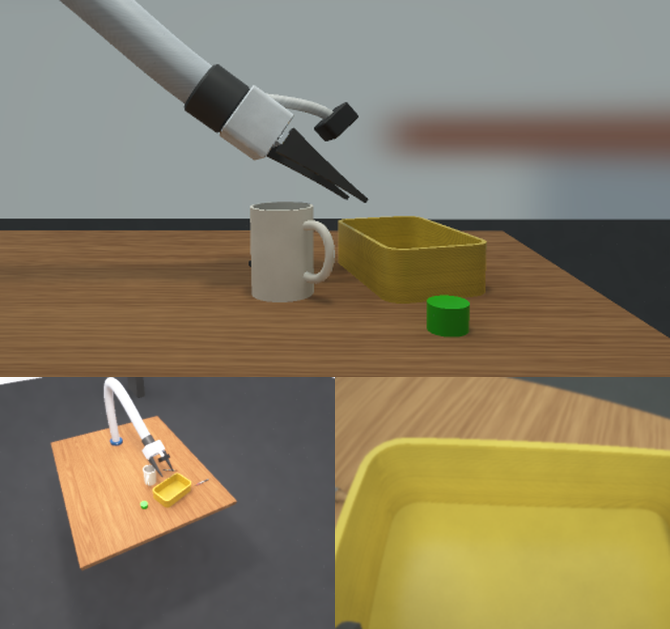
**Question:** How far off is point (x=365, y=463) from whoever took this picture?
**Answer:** Looks like 16.5 centimeters.

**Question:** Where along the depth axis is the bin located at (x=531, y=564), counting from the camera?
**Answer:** Looks like 19.0 centimeters.

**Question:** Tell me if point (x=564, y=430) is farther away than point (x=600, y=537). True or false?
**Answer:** True.

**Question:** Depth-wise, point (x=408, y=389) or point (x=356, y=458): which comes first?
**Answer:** That would be point (x=356, y=458).

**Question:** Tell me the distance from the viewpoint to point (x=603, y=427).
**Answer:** That's 27.4 centimeters.

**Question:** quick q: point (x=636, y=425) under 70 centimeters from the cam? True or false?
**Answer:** True.

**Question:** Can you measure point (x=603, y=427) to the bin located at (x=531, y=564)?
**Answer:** approx 15.2 centimeters

